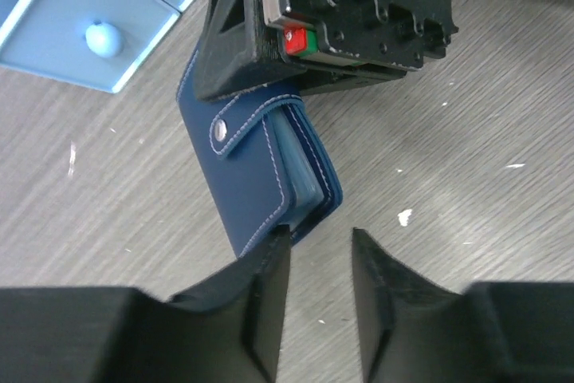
Query: Should you shift left or right to be lined up with the card holder near x=250, y=171?
Result: left
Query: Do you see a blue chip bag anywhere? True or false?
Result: false
